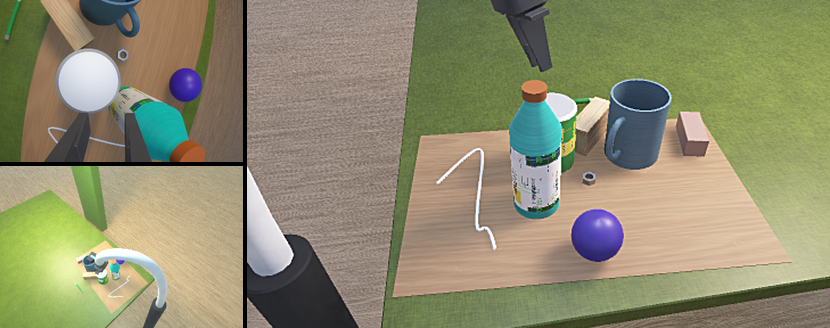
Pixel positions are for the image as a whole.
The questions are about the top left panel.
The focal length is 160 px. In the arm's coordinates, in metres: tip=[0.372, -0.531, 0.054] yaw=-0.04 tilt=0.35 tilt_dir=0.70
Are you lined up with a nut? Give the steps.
Nut: at (126, 53)
Going straight down, the gripper lands at: (95, 99)
Error right in the picture ≈ 0.065 m
Error up in the picture ≈ 0.054 m
Picture right, in the arm's axes = (cos(yaw), sin(yaw)) = (cos(-0.04), sin(-0.04)) = (0.999, -0.040)
Picture up, in the arm's axes = (-sin(yaw), cos(yaw)) = (0.040, 0.999)
Move = error right × picture right + error up × picture up = 0.065 × (0.999, -0.040) + 0.054 × (0.040, 0.999) = (0.067, 0.051) m
Target = tip + move = (0.372, -0.531) + (0.067, 0.051) = (0.439, -0.480) m
Length of the move = √(0.067² + 0.051²) = 0.084 m
Lined up (within 0.02 m)? 0.084 ≥ 0.02, so no
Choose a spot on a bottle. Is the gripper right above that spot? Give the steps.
Bottle: at (159, 130)
Going straight down, the gripper lands at: (95, 99)
Error right in the picture ≈ 0.053 m
Error up in the picture ≈ -0.023 m
Picture right, in the arm's axes = (cos(yaw), sin(yaw)) = (cos(-0.04), sin(-0.04)) = (0.999, -0.040)
Picture up, in the arm's axes = (-sin(yaw), cos(yaw)) = (0.040, 0.999)
Move = error right × picture right + error up × picture up = 0.053 × (0.999, -0.040) + (-0.023) × (0.040, 0.999) = (0.052, -0.025) m
Target = tip + move = (0.372, -0.531) + (0.052, -0.025) = (0.424, -0.556) m
Length of the move = √(0.052² + (-0.025)²) = 0.058 m
Lined up (within 0.02 m)? 0.058 ≥ 0.02, so no
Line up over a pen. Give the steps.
Pen: at (13, 18)
Going straight down, the gripper lands at: (95, 99)
Error right in the picture ≈ -0.141 m
Error up in the picture ≈ 0.124 m
Picture right, in the arm's axes = (cos(yaw), sin(yaw)) = (cos(-0.04), sin(-0.04)) = (0.999, -0.040)
Picture up, in the arm's axes = (-sin(yaw), cos(yaw)) = (0.040, 0.999)
Move = error right × picture right + error up × picture up = -0.141 × (0.999, -0.040) + 0.124 × (0.040, 0.999) = (-0.136, 0.130) m
Target = tip + move = (0.372, -0.531) + (-0.136, 0.130) = (0.236, -0.401) m
Length of the move = √((-0.136)² + 0.130²) = 0.188 m
Lined up before moving (within 0.02 m)? 0.188 ≥ 0.02, so no
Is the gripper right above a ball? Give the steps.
Ball: at (185, 84)
Going straight down, the gripper lands at: (95, 99)
Error right in the picture ≈ 0.160 m
Error up in the picture ≈ 0.000 m
Picture right, in the arm's axes = (cos(yaw), sin(yaw)) = (cos(-0.04), sin(-0.04)) = (0.999, -0.040)
Picture up, in the arm's axes = (-sin(yaw), cos(yaw)) = (0.040, 0.999)
Move = error right × picture right + error up × picture up = 0.160 × (0.999, -0.040) + 0.000 × (0.040, 0.999) = (0.160, -0.006) m
Target = tip + move = (0.372, -0.531) + (0.160, -0.006) = (0.532, -0.537) m
Length of the move = √(0.160² + (-0.006)²) = 0.160 m
Lined up (within 0.02 m)? 0.160 ≥ 0.02, so no
